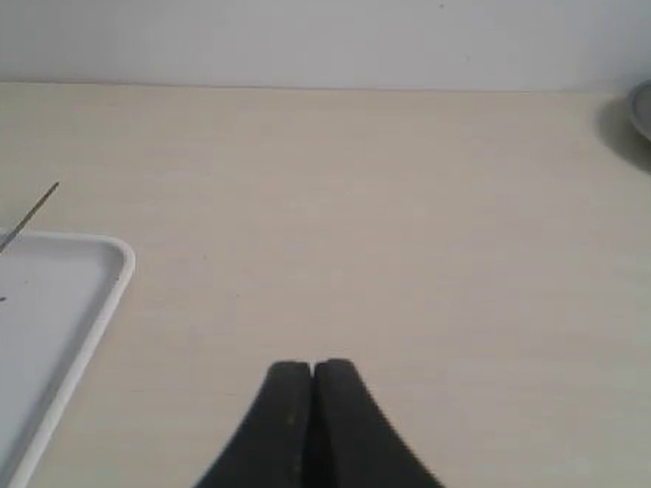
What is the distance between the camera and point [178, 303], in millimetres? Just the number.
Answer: 414
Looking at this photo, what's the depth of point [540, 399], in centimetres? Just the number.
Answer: 36.5
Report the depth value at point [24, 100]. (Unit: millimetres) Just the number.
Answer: 627
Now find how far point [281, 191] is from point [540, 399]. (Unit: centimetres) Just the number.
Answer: 23.3
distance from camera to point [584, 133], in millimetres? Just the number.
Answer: 605
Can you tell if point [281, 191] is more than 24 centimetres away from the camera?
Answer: Yes
